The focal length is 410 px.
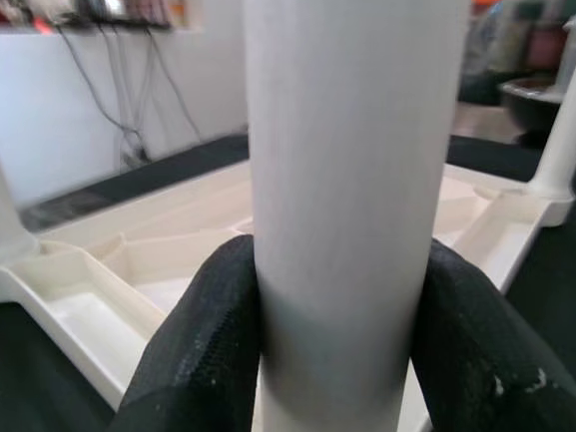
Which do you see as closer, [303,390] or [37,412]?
[303,390]

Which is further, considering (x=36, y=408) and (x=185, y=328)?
(x=36, y=408)

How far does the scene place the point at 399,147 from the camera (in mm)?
61

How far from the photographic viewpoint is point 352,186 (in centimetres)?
6.1

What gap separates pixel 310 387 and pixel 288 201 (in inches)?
1.49

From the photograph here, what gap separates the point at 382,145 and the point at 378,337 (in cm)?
3.5

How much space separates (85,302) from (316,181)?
24.6 cm

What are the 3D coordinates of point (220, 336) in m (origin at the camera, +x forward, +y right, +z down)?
(0.062, -0.010, 0.018)

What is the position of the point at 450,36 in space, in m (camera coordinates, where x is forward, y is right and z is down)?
(0.059, 0.024, -0.027)

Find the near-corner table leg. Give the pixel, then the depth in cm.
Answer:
[355, 173], 6.1 cm

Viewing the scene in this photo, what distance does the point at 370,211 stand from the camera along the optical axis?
63mm

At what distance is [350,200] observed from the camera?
0.203 ft

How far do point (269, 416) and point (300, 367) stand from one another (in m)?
0.023

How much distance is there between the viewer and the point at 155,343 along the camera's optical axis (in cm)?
6.5

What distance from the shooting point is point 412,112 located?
0.060 metres

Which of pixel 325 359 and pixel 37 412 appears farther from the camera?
pixel 37 412

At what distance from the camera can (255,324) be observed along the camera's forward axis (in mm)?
75

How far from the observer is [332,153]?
0.060 meters
